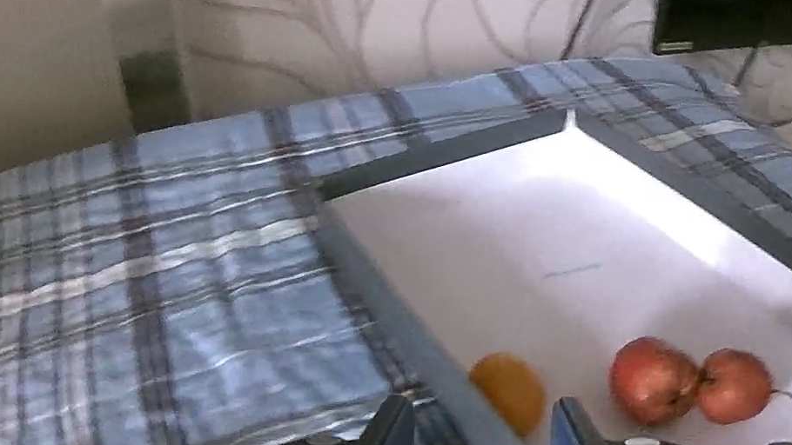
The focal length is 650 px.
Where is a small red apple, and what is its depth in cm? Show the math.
Position in the image: (651, 376)
Endpoints: (631, 418), (673, 348)
Size in pixels = sqrt((673 - 631)**2 + (418 - 348)**2) = 82 px
Actual size ~ 3.2 cm
Depth = focal length * actual size / size in pixels = 650 * 3.2 / 82 = 25.4 cm
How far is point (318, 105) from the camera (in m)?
0.45
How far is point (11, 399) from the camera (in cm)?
25.2
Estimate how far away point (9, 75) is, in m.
0.40
